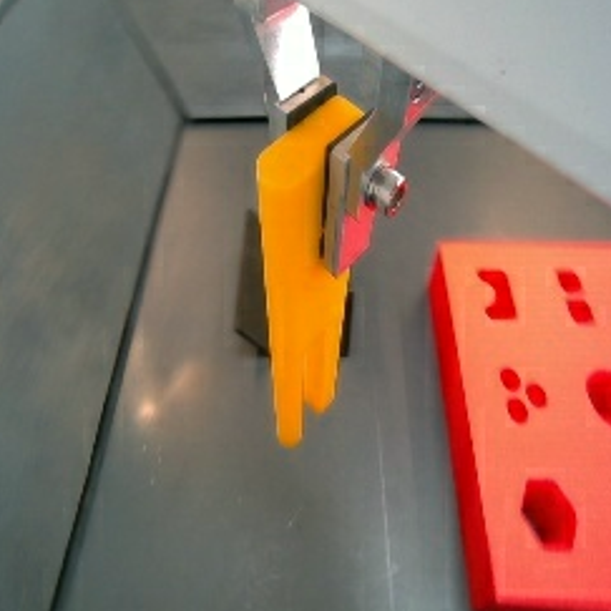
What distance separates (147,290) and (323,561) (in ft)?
0.91

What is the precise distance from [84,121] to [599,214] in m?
0.59

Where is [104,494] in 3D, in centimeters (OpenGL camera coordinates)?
(-17.0, -12.0, -32.5)

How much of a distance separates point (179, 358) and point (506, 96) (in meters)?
0.36

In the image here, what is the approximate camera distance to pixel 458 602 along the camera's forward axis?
0.938ft

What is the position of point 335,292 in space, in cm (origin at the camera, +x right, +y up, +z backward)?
(1.3, 0.4, -16.9)

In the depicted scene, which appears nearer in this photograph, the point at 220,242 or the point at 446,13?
the point at 446,13

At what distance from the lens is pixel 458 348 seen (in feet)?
1.07

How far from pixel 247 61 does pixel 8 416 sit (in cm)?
42.8

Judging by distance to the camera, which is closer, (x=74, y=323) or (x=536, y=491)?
(x=536, y=491)

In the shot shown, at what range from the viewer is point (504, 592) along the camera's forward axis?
245mm

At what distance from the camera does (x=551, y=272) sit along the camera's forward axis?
14.15 inches

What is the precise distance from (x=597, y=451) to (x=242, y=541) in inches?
10.51

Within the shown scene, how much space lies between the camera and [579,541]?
257 millimetres

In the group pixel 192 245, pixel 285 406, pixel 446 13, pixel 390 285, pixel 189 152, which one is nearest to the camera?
pixel 446 13

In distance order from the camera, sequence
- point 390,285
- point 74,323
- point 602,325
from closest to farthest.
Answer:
point 602,325 → point 74,323 → point 390,285

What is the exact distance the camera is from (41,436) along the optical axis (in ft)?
1.02

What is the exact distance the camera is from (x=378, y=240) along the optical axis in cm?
45.0

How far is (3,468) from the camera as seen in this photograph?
0.937ft

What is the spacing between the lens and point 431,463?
1.091 ft

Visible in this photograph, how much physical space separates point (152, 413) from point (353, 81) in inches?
16.31

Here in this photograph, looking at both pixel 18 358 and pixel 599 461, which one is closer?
pixel 599 461

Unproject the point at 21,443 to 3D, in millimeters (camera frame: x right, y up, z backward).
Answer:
(-221, -81, -298)
